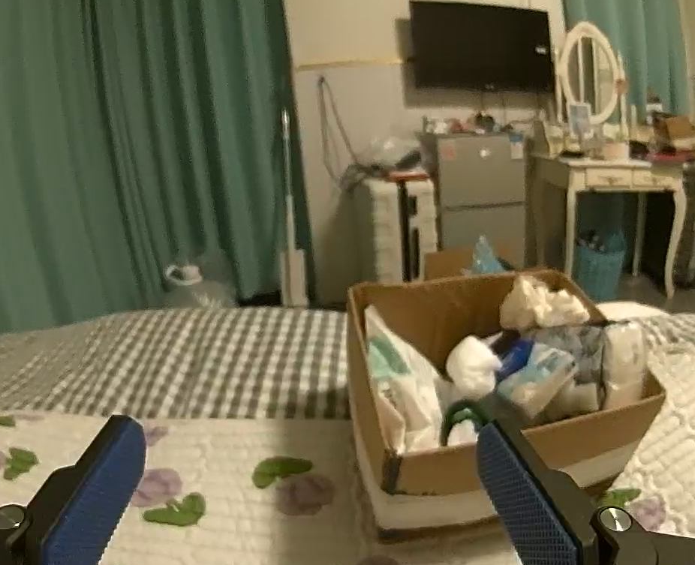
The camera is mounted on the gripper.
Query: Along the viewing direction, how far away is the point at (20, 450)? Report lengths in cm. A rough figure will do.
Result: 31
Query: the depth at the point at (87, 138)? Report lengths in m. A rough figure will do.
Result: 1.65
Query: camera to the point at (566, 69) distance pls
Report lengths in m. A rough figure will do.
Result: 1.91
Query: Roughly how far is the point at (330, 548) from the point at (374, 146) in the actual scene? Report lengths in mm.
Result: 1749
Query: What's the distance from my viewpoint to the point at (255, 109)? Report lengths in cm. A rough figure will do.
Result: 196
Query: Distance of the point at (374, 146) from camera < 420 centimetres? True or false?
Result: true
